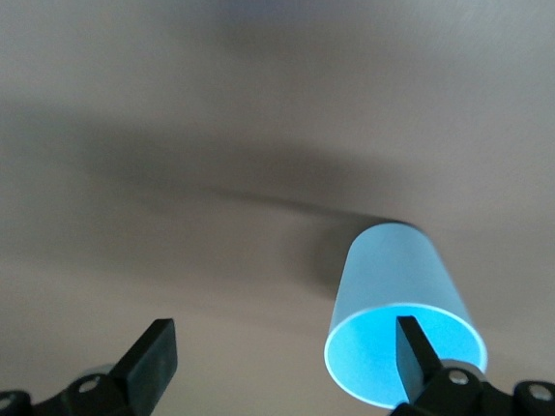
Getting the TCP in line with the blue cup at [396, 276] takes 5 centimeters right and 1 centimeter up.
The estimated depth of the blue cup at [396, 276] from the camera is 19 centimeters.
